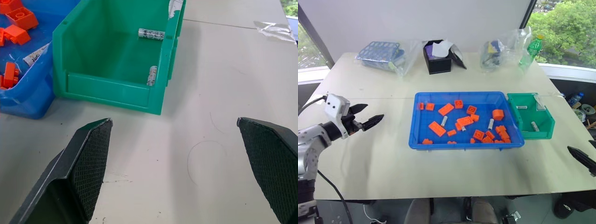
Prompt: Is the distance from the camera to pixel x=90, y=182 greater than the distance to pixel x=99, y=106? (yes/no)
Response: No

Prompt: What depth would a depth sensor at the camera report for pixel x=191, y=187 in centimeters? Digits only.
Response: 17

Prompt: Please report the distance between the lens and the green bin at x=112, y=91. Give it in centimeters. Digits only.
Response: 20

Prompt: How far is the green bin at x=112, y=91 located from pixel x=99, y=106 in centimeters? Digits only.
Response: 3

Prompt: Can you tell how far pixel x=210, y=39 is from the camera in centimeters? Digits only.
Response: 32

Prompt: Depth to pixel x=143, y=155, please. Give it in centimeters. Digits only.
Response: 19

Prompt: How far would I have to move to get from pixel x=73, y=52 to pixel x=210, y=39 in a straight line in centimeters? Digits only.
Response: 23

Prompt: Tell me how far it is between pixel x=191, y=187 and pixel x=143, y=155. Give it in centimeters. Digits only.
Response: 6

